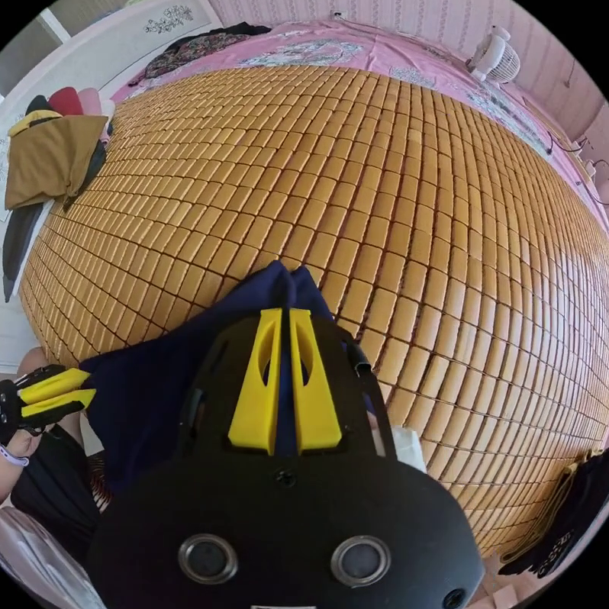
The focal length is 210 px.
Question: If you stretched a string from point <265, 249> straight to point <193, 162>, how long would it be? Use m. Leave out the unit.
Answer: 0.220

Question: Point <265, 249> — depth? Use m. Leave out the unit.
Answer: 0.226

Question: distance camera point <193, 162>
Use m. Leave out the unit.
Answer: 0.272

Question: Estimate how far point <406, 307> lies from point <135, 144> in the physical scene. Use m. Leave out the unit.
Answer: 0.620

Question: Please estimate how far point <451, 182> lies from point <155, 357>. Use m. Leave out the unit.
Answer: 0.439

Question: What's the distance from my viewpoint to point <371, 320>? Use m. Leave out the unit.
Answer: 0.203

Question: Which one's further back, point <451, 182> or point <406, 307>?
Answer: point <451, 182>

